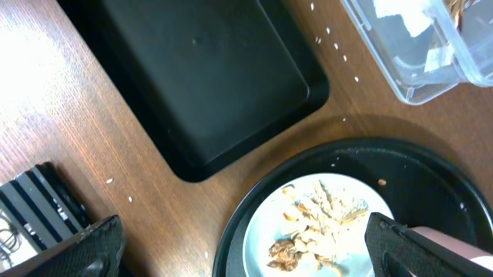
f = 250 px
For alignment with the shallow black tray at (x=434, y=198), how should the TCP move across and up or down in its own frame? Shift 9.4 in right and 5.3 in down.
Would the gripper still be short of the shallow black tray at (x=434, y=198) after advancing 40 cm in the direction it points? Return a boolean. False
